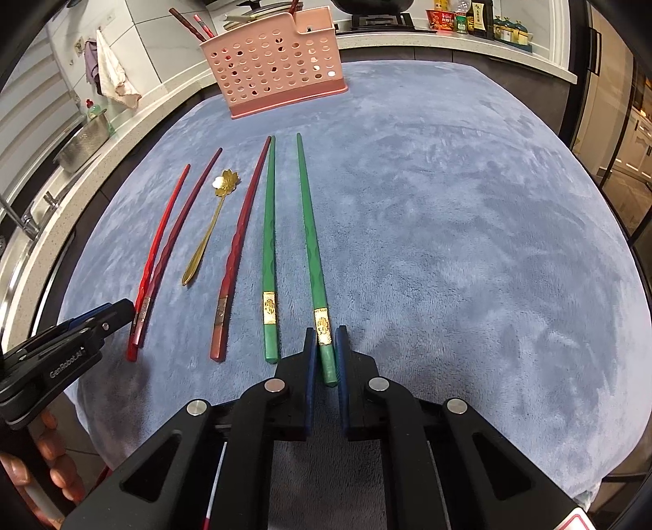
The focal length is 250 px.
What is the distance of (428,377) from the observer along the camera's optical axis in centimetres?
10.4

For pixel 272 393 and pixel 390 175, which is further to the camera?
pixel 390 175

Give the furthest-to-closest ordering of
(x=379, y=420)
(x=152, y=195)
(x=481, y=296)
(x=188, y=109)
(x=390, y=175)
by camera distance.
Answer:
1. (x=188, y=109)
2. (x=152, y=195)
3. (x=390, y=175)
4. (x=481, y=296)
5. (x=379, y=420)

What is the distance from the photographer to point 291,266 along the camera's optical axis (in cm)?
15.3

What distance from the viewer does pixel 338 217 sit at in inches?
6.56

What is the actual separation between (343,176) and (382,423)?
17.3 centimetres

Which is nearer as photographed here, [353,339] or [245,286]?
[353,339]

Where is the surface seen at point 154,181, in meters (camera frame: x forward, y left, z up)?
(0.281, 0.247, 0.133)

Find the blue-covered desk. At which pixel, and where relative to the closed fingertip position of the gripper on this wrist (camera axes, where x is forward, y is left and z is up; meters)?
(469, 228), offset (0.012, -0.089, 0.065)

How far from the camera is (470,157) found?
17.6 centimetres

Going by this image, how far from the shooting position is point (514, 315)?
10.7cm

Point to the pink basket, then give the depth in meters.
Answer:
(277, 65), 0.252 meters

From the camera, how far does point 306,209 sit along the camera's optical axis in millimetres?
175

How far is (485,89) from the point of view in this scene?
262 mm

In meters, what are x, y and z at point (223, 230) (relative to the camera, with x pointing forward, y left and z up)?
(0.185, 0.081, 0.034)

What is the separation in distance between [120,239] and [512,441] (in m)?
0.393

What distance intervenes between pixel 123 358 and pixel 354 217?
8.26 inches

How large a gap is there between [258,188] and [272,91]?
20.6 cm

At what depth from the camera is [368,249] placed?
14.8 cm
